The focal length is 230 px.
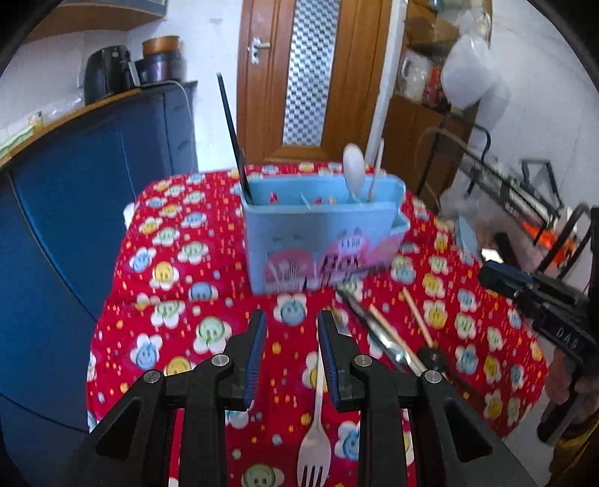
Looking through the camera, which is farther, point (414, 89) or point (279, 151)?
point (279, 151)

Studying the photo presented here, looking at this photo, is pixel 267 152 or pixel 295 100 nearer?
pixel 295 100

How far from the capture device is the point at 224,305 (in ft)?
0.762

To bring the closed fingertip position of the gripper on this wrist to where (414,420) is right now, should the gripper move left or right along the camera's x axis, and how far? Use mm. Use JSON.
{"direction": "right", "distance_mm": 43}

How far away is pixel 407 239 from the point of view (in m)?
0.353

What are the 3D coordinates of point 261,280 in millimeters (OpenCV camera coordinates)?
(-34, 24, 236)

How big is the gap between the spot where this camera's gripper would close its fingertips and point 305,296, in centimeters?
12.2

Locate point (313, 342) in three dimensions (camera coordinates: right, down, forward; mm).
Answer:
(18, 84, 214)

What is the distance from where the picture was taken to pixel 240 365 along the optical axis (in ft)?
0.254

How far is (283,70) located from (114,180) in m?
1.083

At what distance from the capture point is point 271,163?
145.7 cm

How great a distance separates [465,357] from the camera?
196 mm

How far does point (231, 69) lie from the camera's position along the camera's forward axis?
999 mm

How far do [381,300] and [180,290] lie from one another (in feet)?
0.784

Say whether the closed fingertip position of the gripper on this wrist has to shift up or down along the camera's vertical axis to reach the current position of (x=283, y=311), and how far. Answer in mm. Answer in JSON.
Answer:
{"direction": "down", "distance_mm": 22}

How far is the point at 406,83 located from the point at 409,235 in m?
1.103

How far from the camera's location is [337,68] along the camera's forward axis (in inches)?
40.07

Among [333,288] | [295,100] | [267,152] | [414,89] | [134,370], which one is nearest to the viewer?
[134,370]

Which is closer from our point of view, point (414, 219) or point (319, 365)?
point (319, 365)

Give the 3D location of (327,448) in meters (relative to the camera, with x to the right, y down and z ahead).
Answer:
(0.026, 0.155, 0.137)

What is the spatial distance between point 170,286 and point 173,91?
1135 mm

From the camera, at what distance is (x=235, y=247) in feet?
0.973

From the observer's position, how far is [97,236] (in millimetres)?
533

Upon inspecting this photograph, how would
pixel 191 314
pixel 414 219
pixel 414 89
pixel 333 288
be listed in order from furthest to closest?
pixel 414 89
pixel 414 219
pixel 333 288
pixel 191 314

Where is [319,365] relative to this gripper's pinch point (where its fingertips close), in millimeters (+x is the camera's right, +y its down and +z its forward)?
(23, 64, 64)

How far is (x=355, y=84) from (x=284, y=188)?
1348mm

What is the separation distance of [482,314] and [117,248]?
3.296 ft
